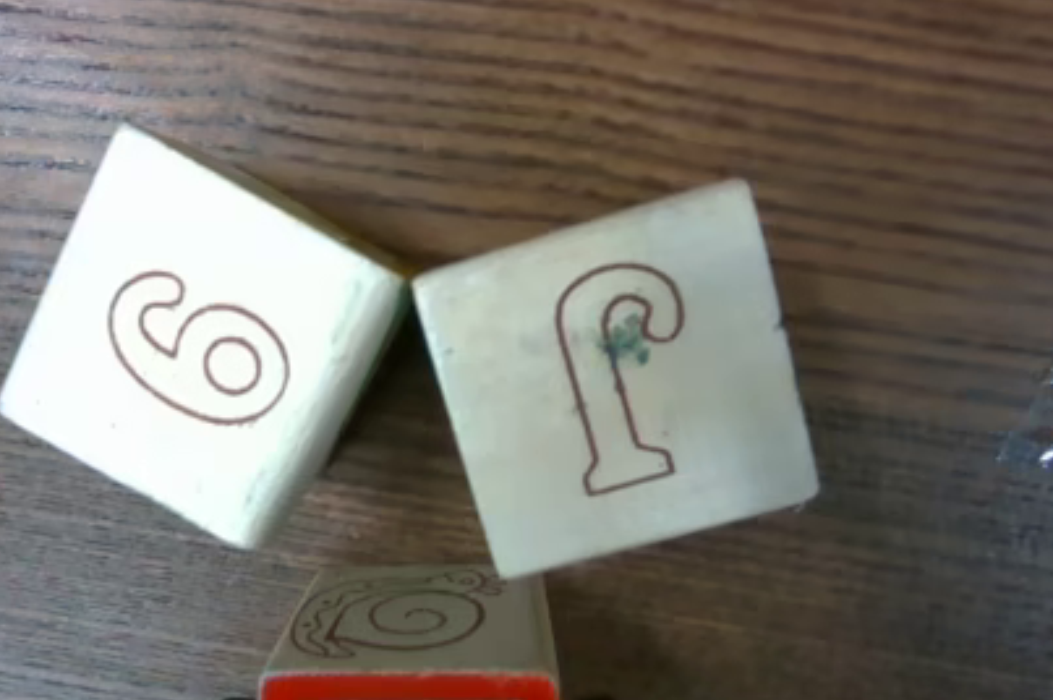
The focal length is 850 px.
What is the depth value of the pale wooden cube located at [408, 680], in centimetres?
about 7.9 centimetres
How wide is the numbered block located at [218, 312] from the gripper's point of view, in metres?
about 0.030 metres
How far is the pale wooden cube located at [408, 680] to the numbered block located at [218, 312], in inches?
about 1.5 inches
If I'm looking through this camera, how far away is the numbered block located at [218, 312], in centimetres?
about 7.7 centimetres
